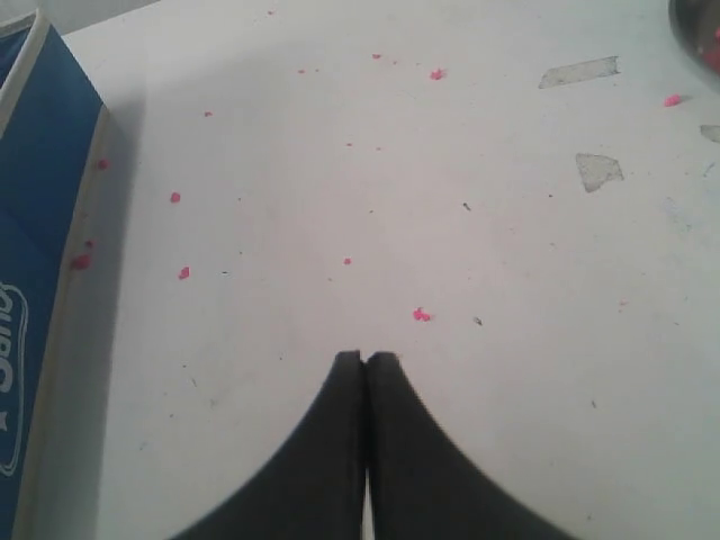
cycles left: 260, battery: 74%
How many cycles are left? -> 260 cycles
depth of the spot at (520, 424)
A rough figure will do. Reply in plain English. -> Estimated at 21 cm.
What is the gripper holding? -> Nothing that can be seen
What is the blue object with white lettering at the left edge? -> A box, partly in view
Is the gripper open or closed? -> The gripper looks closed.
